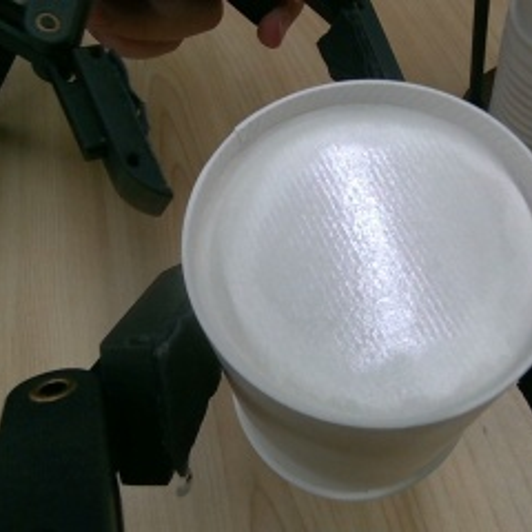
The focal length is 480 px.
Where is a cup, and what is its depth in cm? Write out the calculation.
Location: (377, 242)
Opposite edges: (223, 146), (496, 396)
Span in the image = sqrt((496 - 223)^2 + (396 - 146)^2) = 370 px
Physical span: about 5.8 cm
Depth = focal length * physical span / span in the image = 480 * 5.8 / 370 = 7.5 cm
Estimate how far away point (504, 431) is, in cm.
19.2
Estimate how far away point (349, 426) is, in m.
0.064
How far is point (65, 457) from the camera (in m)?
0.055
